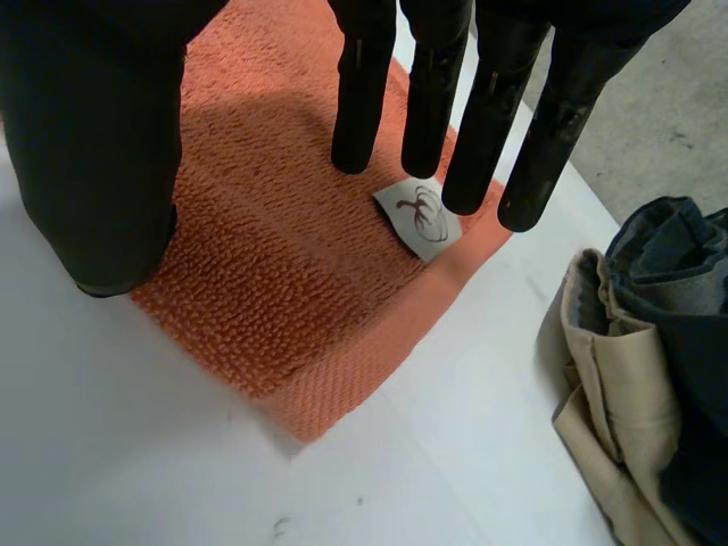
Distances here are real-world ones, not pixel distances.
Pixel <695, 334> and pixel <613, 183> sit about 461 mm from each other.
The picture puts pixel <146, 457> at a depth of 89 mm.
Relative to pixel <213, 408>, pixel <695, 334> is further back by 66 mm.
The camera depth at pixel <507, 407> is 181 mm.
Pixel <664, 522> is at a depth of 173 mm.
The distance between the lens and pixel <613, 183> is 565 mm.
The camera sees pixel <200, 502> at a depth of 91 mm.
